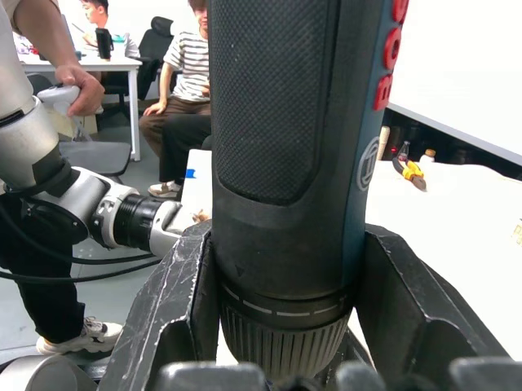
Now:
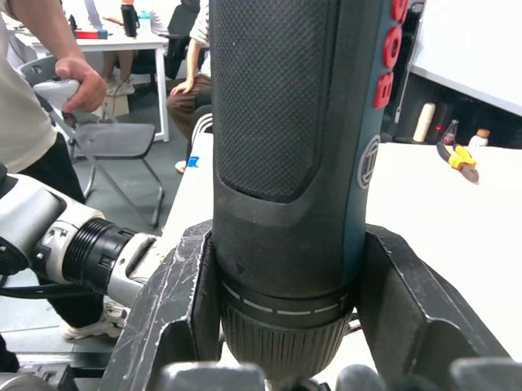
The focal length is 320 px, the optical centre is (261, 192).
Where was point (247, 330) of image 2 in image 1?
on the gripper
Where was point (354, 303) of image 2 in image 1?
on the gripper
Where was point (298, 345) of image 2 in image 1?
on the gripper
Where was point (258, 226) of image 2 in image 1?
on the gripper
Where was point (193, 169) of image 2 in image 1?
[192, 180]
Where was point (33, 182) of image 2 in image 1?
[93, 181]
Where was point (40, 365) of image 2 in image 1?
hidden
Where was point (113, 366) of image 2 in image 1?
on the gripper
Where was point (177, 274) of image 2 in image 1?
on the gripper
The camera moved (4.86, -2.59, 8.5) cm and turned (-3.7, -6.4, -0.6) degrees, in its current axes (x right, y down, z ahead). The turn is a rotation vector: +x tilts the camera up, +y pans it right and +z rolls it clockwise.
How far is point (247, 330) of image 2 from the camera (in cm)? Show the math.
In image 1: it moves with the camera, so can't triangulate
Depth by eye ≈ 7.9 cm
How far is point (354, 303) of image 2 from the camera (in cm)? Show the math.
In image 1: it moves with the camera, so can't triangulate
Depth by eye ≈ 8.3 cm
